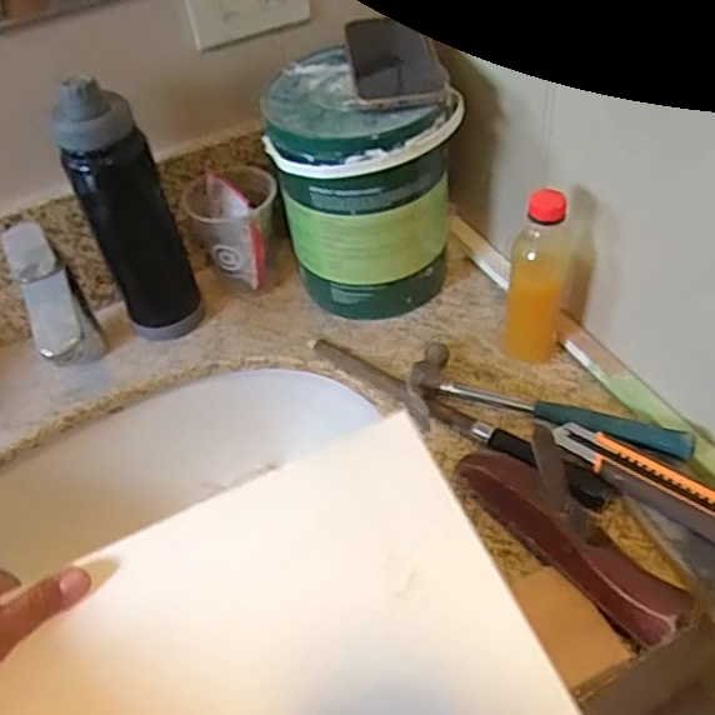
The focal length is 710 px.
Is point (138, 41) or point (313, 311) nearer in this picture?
point (138, 41)

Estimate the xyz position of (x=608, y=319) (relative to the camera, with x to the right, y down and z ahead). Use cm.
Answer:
(23.1, -3.5, 65.3)

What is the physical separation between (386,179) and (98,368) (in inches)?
14.23

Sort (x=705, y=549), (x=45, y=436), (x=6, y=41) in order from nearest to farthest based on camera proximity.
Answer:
1. (x=705, y=549)
2. (x=6, y=41)
3. (x=45, y=436)

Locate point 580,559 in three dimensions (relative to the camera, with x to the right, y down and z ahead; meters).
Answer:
(0.160, 0.144, 0.506)

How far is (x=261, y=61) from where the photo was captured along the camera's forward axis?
731 mm

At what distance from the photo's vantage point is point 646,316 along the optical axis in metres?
0.613

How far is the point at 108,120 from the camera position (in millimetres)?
603

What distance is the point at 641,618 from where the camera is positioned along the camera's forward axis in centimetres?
46.8

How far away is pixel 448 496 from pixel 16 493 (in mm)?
439

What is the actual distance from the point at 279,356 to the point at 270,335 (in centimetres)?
2.9

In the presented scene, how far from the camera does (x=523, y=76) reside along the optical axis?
0.631 m

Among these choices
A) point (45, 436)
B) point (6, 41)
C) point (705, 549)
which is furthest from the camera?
point (45, 436)

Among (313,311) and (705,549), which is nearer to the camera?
(705,549)

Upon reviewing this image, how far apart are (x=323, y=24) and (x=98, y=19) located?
22.4cm

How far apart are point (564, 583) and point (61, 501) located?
0.473m

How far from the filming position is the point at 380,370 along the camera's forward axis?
70.4cm

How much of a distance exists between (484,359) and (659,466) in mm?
198

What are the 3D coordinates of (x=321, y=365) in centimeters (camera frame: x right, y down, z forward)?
(-3.6, 0.8, 72.4)

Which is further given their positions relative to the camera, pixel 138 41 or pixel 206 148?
pixel 206 148

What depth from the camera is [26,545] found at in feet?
2.194

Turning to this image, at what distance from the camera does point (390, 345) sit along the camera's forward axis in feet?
2.383

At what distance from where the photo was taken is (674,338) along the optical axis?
0.596m
